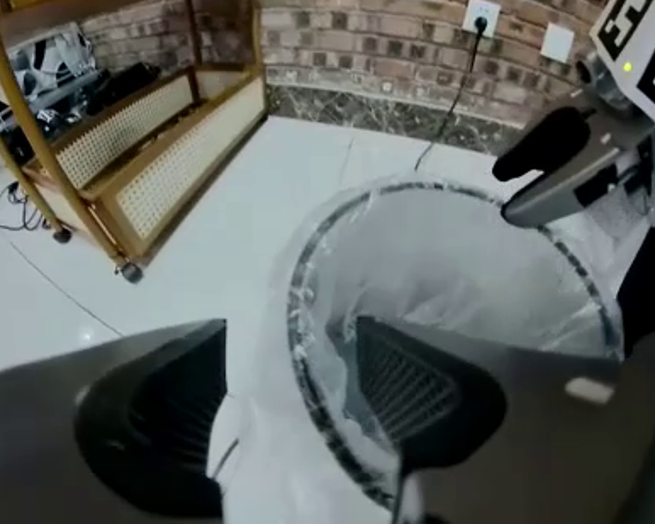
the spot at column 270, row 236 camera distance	19.5 in
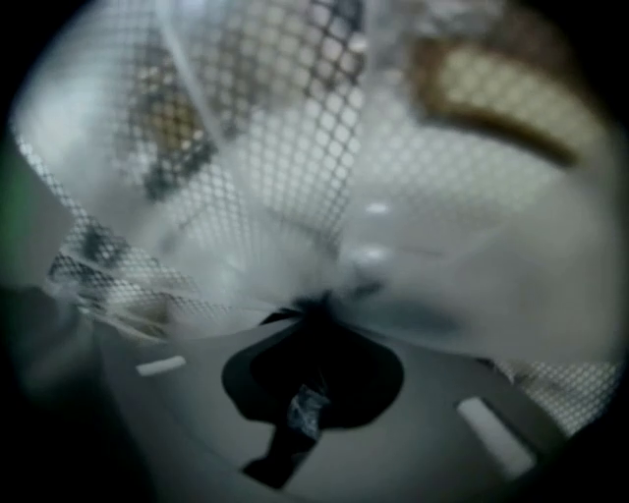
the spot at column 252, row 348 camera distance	2.0 in
